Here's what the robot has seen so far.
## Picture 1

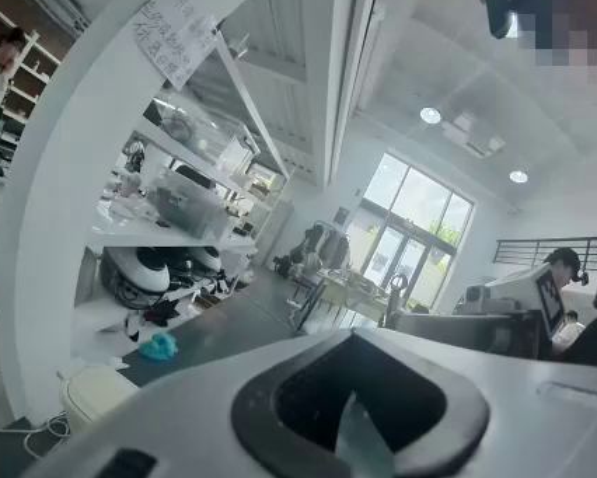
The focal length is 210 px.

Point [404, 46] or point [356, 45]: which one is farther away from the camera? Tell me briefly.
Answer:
Point [404, 46], by depth.
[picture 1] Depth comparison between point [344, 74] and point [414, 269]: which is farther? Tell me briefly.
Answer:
The farther one is point [414, 269].
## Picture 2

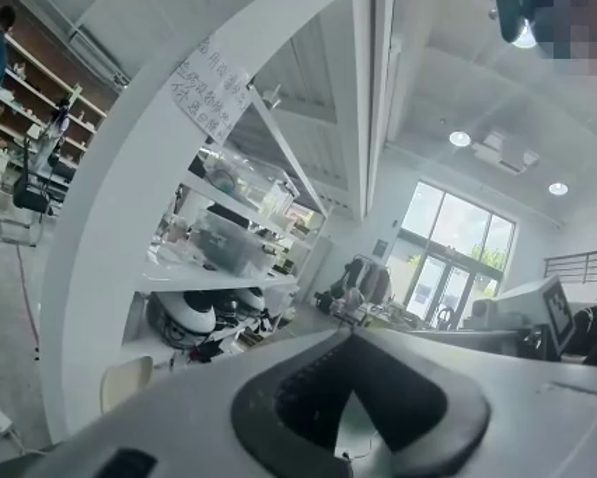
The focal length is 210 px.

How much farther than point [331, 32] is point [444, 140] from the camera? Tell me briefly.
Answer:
3.59 meters farther.
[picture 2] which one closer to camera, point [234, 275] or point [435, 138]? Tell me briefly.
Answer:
Closer: point [234, 275]
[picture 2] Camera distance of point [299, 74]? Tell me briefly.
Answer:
Its depth is about 1.97 meters.
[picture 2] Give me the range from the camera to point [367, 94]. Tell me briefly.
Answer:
About 1.75 meters.
